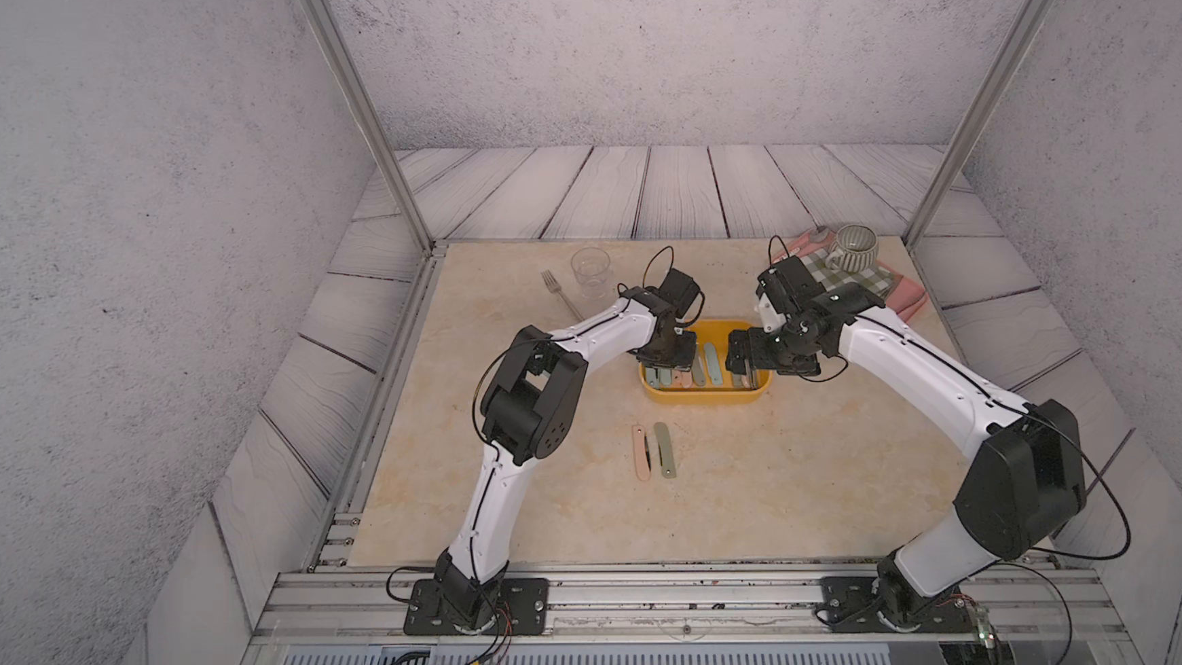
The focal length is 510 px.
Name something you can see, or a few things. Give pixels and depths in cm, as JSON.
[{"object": "olive green folding knife", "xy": [662, 438], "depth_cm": 92.0}, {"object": "clear drinking glass", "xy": [590, 264], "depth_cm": 115.6}, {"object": "aluminium front rail", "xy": [1022, 603], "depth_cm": 75.9}]
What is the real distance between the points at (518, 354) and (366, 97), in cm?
69.4
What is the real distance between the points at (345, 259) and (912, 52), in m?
1.086
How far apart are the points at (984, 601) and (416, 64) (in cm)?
127.7
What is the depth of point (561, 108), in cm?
101.7
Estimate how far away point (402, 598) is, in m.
0.745
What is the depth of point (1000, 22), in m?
0.890
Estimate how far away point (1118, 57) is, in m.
0.727
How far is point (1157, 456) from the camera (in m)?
0.682
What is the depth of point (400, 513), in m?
0.839
